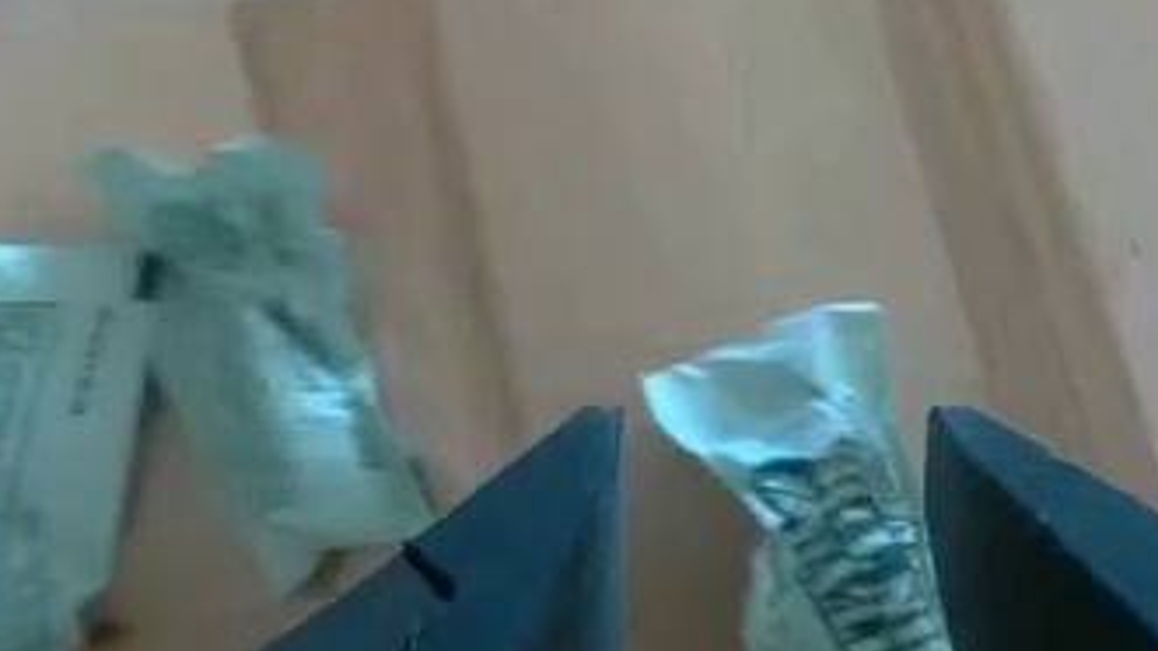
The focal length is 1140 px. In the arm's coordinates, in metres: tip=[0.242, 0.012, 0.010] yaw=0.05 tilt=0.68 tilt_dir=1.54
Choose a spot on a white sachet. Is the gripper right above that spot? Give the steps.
White sachet: at (774, 404)
Spot straight below the gripper: (779, 488)
Gap right in the picture ≈ 0.000 m
Gap up in the picture ≈ 0.010 m
Picture right, in the arm's axes = (cos(yaw), sin(yaw)) = (cos(0.05), sin(0.05)) = (0.999, 0.050)
Picture up, in the arm's axes = (-sin(yaw), cos(yaw)) = (-0.050, 0.999)
Move = gap right * picture right + gap up * picture up = 0.000 * (0.999, 0.050) + 0.010 * (-0.050, 0.999) = (-0.001, 0.010) m
Goal = tip + move = (0.242, 0.012) + (-0.001, 0.010) = (0.241, 0.022) m
Length of the move = sqrt((-0.001)^2 + 0.010^2) = 0.010 m
Lined up (within 0.02 m)? 0.010 < 0.02, so yes
